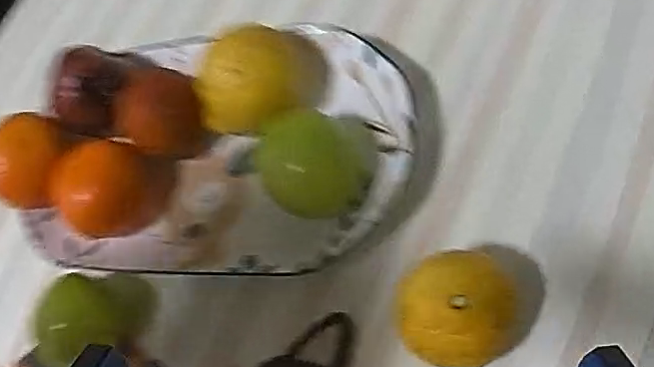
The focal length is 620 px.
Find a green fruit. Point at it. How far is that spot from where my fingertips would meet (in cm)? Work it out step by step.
Where the fingertips would meet: at (354, 355), depth ≈ 12.9 cm
Green fruit: at (313, 166), depth ≈ 31.3 cm
Ahead = object depth - fingertip depth = 31.3 - 12.9 = 18.4 cm
Right of the fingertips ≈ -2.0 cm
Down from the fingertips ≈ -4.6 cm
Distance = sqrt(ahead^2 + right^2 + down^2) = sqrt(18.4^2 + (-2.0)^2 + (-4.6)^2) = 19.1 cm
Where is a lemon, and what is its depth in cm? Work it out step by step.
Location: (456, 296)
Opposite edges: (395, 310), (516, 310)
Size in the image = 516 - 395 = 121 px
True size ≈ 5.7 cm
Depth = focal length * true size / size in the image = 620 * 5.7 / 121 = 29.2 cm
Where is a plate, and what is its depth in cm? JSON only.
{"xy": [218, 223], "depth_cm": 36.5}
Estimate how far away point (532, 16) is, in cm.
37.5
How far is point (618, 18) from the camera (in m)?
0.360
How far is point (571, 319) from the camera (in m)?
0.303
